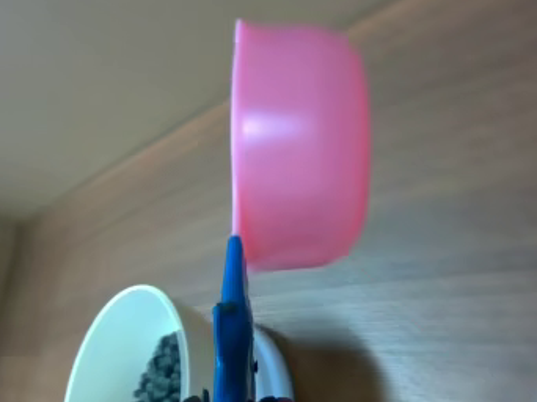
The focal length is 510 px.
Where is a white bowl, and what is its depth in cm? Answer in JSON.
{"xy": [142, 316], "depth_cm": 40.3}
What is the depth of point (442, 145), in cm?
33.1
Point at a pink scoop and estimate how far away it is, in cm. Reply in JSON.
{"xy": [299, 90], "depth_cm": 12.8}
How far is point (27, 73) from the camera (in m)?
0.563
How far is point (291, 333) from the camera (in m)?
0.384
